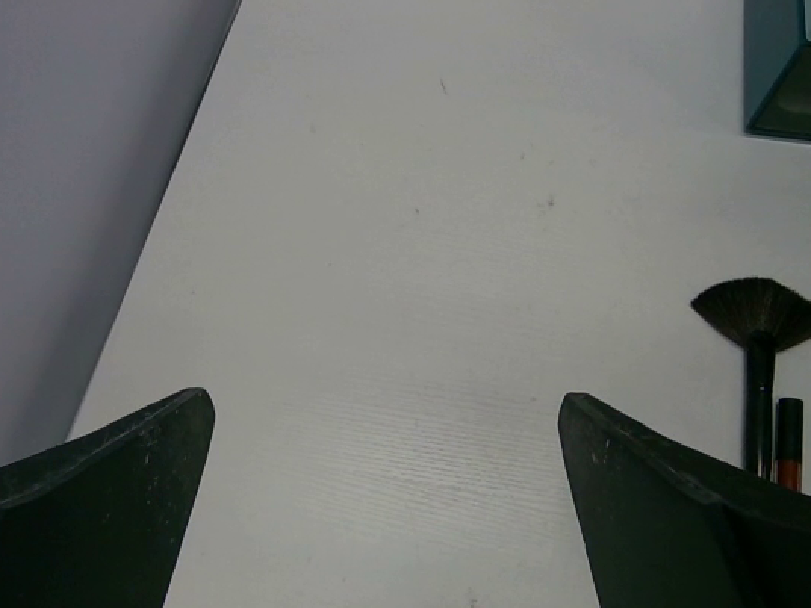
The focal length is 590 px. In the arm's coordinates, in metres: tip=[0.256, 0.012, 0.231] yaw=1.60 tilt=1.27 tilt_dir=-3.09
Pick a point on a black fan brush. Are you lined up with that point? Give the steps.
Black fan brush: at (761, 315)
Where the gripper would land if it went straight down: (423, 506)
Offset right in the image ≈ 0.216 m
Offset up in the image ≈ 0.115 m
Image right, in the arm's axes = (cos(yaw), sin(yaw)) = (cos(1.60), sin(1.60)) = (-0.029, 1.000)
Image up, in the arm's axes = (-sin(yaw), cos(yaw)) = (-1.000, -0.029)
Move = offset right * image right + offset up * image up = 0.216 * (-0.029, 1.000) + 0.115 * (-1.000, -0.029) = (-0.121, 0.213) m
Goal = tip + move = (0.256, 0.012) + (-0.121, 0.213) = (0.135, 0.225) m
Distance to move = sqrt((-0.121)^2 + 0.213^2) = 0.245 m
Lined up (within 0.02 m)? 0.245 >= 0.02, so no
